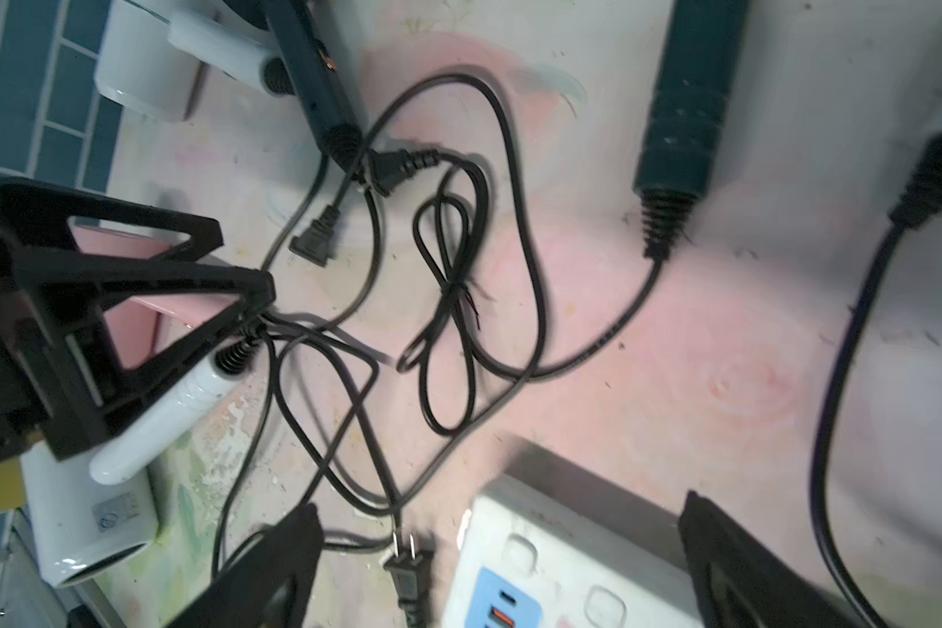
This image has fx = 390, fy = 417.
Q1. Relative to the hand, does the black plug at <407, 567> fall on the left or right?
A1. left

Q2. Relative to the hand, does the power strip fall on the left or right?
A2. right

Q3. From the wrist camera's point of view, how high or low is the power strip relative to the gripper's aim?
A3. down by 9.8 cm

Q4. How far in front of the tool tip does the black plug at <407, 567> sit along the gripper's axis, ignoring sideways offset?
A4. 7.6 cm

